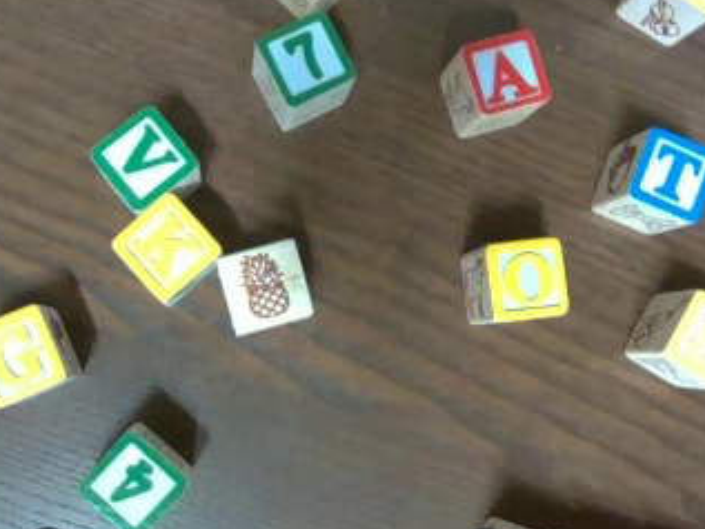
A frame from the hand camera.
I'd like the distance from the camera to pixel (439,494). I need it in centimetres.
29.9 centimetres.
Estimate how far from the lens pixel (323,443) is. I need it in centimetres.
29.3 centimetres.
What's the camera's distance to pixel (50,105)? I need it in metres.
0.288 metres.
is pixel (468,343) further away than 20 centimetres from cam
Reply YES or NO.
YES.
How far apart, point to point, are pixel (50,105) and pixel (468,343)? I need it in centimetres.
19.9 centimetres.
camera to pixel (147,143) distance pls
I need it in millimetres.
264 millimetres.
